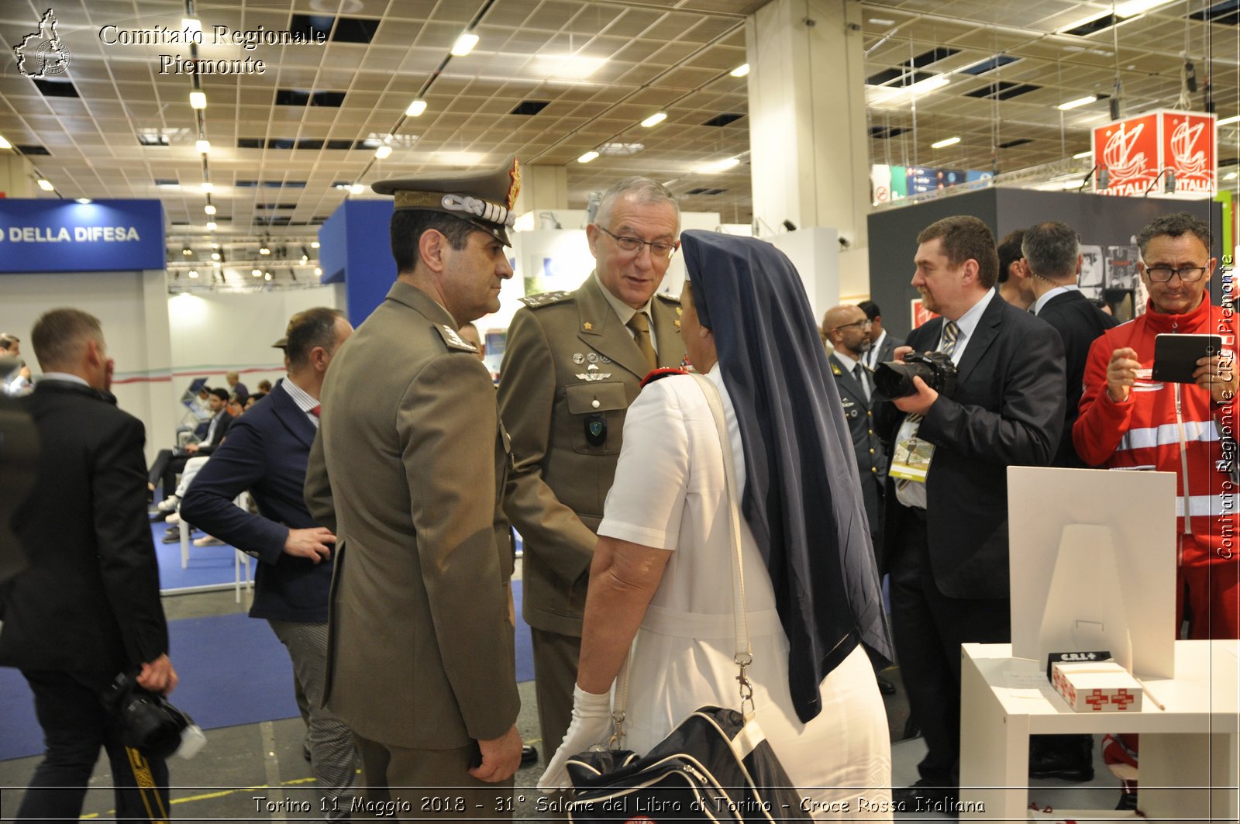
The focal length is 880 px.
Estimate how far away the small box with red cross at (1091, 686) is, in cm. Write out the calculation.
Edges: (1052, 687), (1141, 685)
Actual span ≈ 17.9 cm
Apparent span = √((1141 - 1052)² + (687 - 685)²) = 89 px
Depth = focal length · actual span / apparent span = 880 · 17.9 / 89 = 177.0 cm
